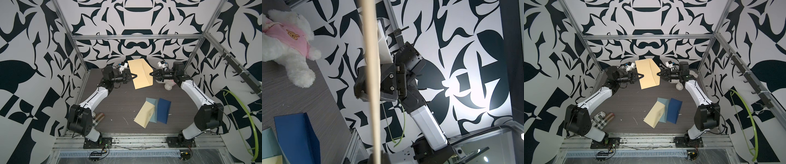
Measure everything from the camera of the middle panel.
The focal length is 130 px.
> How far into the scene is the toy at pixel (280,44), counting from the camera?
Close to 0.347m.
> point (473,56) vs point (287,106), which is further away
It's point (473,56).
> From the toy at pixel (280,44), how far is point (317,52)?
Approximately 0.133m.
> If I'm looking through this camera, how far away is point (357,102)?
Somewhere near 0.769m.
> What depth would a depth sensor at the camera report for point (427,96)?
0.779m from the camera.
